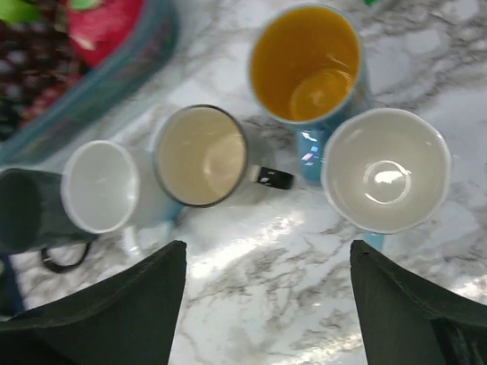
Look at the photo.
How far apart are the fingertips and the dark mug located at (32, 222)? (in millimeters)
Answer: Approximately 352 mm.
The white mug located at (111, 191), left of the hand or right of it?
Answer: Left for the white mug located at (111, 191).
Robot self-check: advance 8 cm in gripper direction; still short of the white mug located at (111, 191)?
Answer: yes
